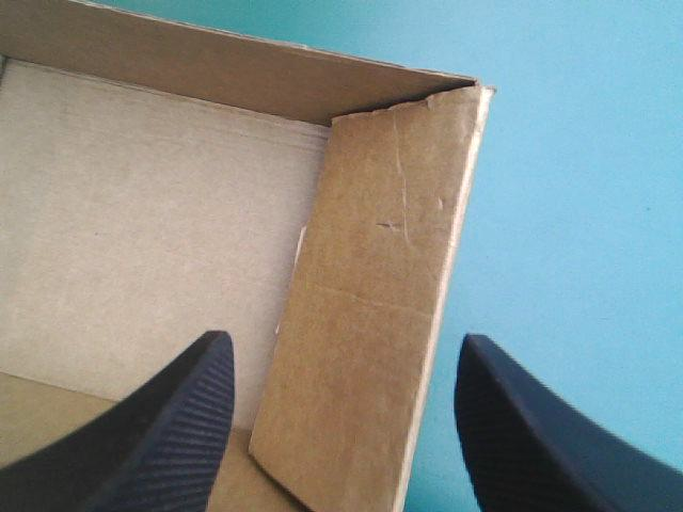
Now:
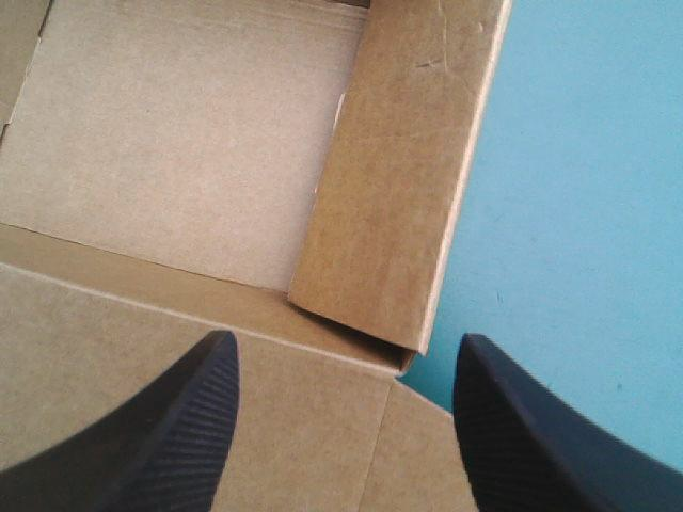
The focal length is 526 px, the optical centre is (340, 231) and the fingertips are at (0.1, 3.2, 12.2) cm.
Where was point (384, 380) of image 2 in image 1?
out of view
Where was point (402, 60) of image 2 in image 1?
[363, 210]
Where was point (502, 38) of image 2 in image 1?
[462, 221]
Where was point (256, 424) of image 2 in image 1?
out of view
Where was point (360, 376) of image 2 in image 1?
out of view
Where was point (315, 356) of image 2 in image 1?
out of view
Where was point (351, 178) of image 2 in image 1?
[313, 330]
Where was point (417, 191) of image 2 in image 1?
[381, 373]
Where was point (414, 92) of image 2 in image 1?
[375, 252]
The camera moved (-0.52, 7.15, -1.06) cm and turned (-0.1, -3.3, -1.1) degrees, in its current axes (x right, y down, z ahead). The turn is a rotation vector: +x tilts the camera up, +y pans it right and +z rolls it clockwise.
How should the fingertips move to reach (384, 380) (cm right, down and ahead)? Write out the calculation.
Same point in image 1: out of view, so can't triangulate
Depth ~ 18.2 cm
Right of the camera = (x - centre x) * depth / focal length = (384 - 340) * 18.2 / 526 = 1.5 cm
Down from the camera = (y - centre y) * depth / focal length = (380 - 231) * 18.2 / 526 = 5.2 cm
From the fingertips = (right, down, depth) - fingertips = (1.5, 5.2, 18.2) - (0.1, 3.2, 12.2) = (1.4, 2.0, 6.0) cm
Between the fingers? no
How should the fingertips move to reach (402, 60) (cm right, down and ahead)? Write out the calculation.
Same point in image 1: (363, 210)
Lens distortion: small
Corrected for the turn = (363, 210) rotated by (0.1, 3.3, 1.1) degrees = (394, 210)
Parallax in y = 210 - 60 = 150 px
Pixels from centre = 210 - 231 = -21 px
Depth = (focal length * move down - pixels from centre * move ahead) / parallax = (526 * 7.15 - (-21) * (-1.06)) / 150 = (3760.9 - 22.26) / 150 = 3738.64 / 150 = 24.9 cm
Right of the camera = (x - centre x) * depth / focal length = (402 - 340) * 24.9 / 526 = 2.9 cm
Down from the camera = (y - centre y) * depth / focal length = (60 - 231) * 24.9 / 526 = -8.1 cm
From the fingertips = (right, down, depth) - fingertips = (2.9, -8.1, 24.9) - (0.1, 3.2, 12.2) = (2.8, -11.3, 12.7) cm
Between the fingers? no
